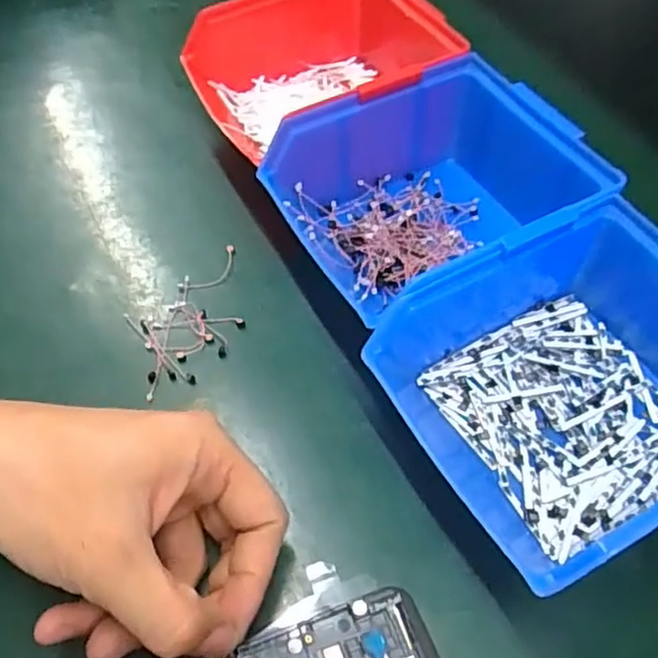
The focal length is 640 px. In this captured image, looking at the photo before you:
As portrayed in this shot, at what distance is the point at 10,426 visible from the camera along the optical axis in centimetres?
20.8

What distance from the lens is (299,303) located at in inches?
13.31

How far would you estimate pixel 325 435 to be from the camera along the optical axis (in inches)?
11.79

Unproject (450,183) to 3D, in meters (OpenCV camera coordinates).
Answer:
(0.071, -0.085, 0.386)

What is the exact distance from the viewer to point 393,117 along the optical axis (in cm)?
35.7

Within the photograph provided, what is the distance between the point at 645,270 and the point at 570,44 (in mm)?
480

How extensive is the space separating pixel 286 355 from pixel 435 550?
4.66 inches

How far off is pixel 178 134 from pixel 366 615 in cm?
32.0

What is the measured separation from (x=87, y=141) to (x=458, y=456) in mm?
312

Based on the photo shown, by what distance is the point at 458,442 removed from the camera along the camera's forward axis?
29.2 cm

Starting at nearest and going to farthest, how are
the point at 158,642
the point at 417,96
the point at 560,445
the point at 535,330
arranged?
the point at 158,642
the point at 560,445
the point at 535,330
the point at 417,96

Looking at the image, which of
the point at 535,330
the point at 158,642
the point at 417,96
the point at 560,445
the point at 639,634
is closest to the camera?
the point at 158,642

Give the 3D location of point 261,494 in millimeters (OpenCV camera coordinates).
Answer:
(-25, 62, 231)

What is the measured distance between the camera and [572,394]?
0.302 m

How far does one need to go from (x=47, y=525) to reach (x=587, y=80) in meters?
0.679

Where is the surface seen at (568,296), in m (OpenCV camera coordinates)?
(0.123, -0.016, 0.334)

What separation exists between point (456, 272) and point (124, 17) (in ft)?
1.261

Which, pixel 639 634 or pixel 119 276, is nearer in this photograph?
pixel 639 634

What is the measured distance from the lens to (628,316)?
0.321 m

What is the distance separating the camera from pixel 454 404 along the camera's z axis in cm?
30.2

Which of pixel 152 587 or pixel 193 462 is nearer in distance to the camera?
pixel 152 587

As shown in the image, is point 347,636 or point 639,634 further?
point 639,634

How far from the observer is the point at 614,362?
31.3cm
